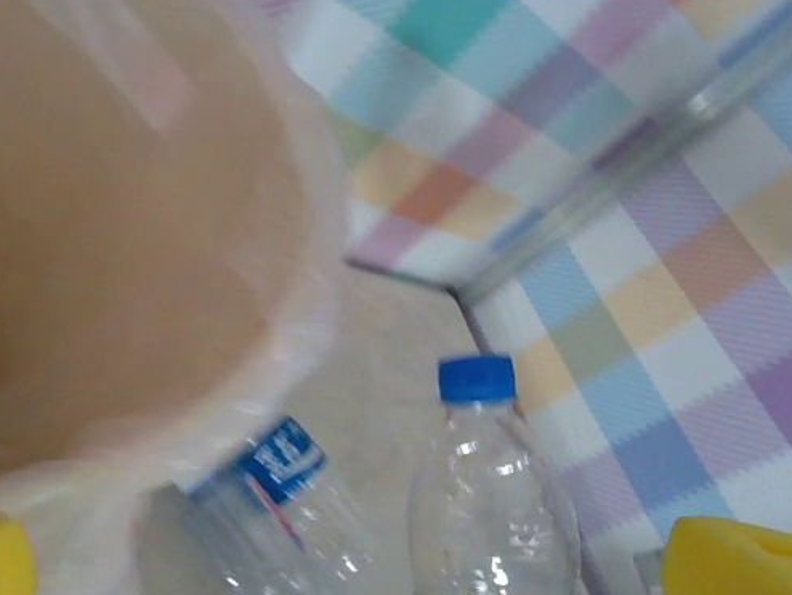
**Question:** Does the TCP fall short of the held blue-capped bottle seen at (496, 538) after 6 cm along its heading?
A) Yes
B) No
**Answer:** A

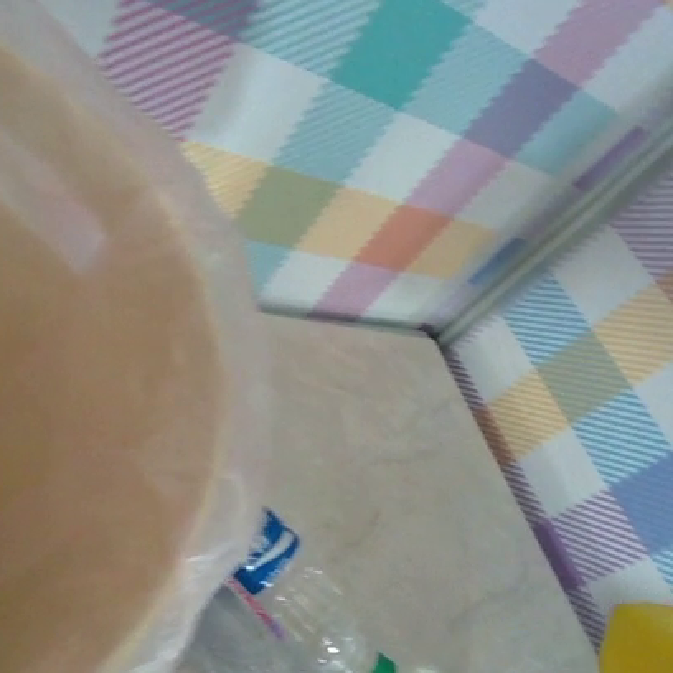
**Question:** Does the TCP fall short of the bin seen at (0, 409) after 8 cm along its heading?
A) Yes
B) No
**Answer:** A

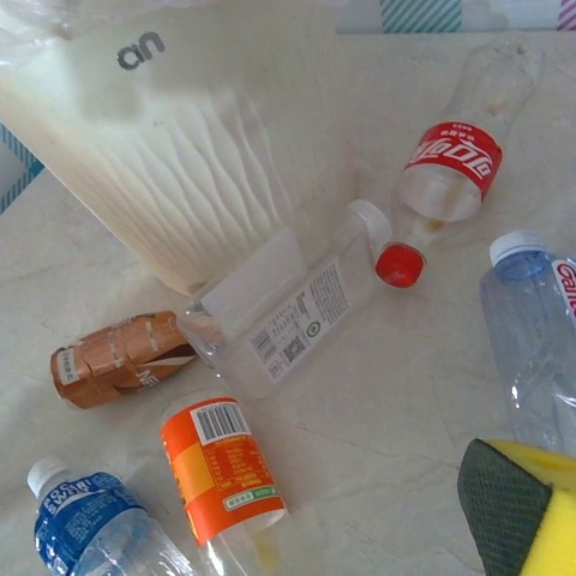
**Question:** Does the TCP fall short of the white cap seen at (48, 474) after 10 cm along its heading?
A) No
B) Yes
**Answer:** B

